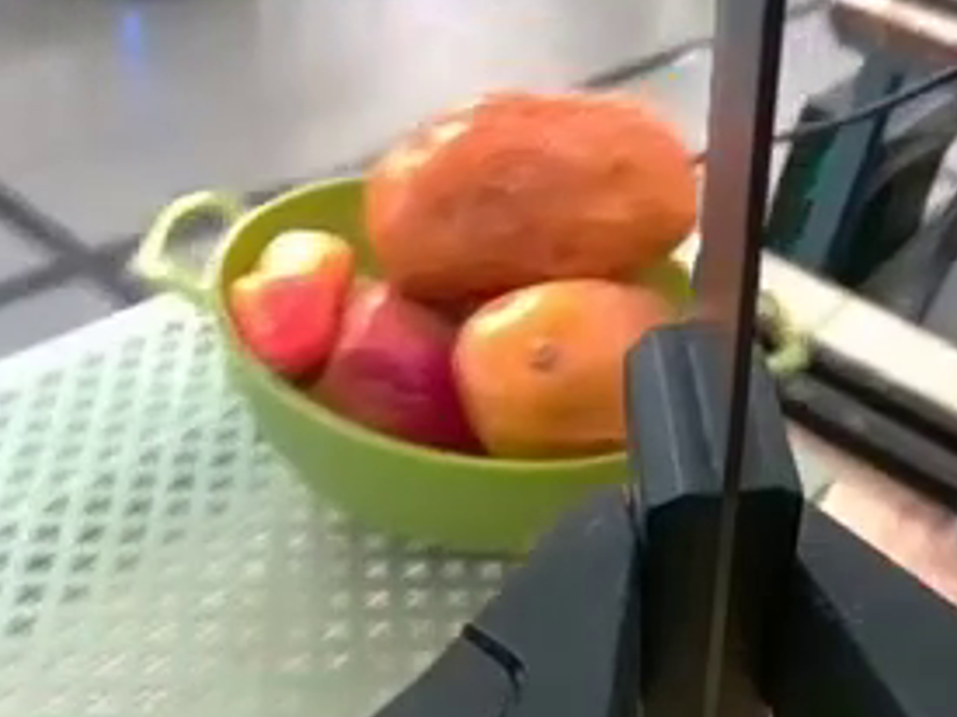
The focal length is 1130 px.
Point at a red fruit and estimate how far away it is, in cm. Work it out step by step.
Pixel: (287, 294)
Endpoints: (231, 286), (342, 314)
Span in the image = sqrt((342 - 231)^2 + (314 - 286)^2) = 114 px
Physical span: about 3.2 cm
Depth = focal length * physical span / span in the image = 1130 * 3.2 / 114 = 31.7 cm
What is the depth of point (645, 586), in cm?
9.2
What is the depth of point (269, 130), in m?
2.955
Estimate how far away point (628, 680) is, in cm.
7.9
